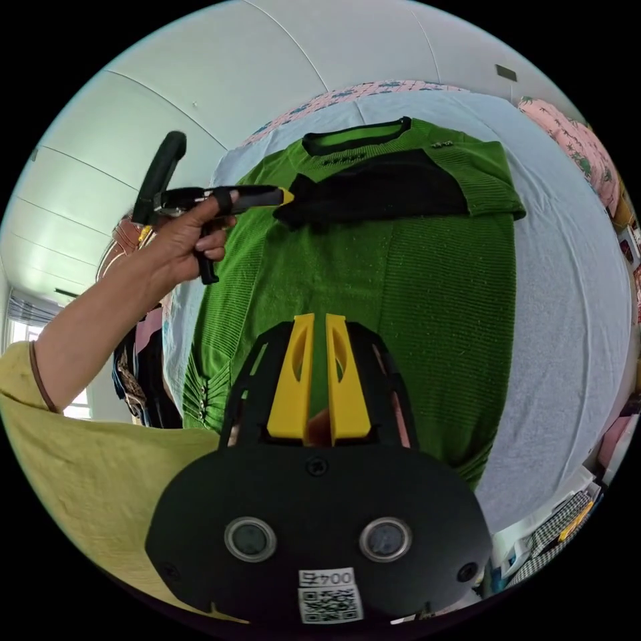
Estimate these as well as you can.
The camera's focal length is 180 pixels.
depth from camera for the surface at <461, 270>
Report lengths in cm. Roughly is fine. 16cm.
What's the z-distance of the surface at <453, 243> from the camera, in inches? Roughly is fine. 6in.
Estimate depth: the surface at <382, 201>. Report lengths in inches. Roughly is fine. 8in.
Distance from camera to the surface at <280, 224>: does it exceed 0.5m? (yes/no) No.
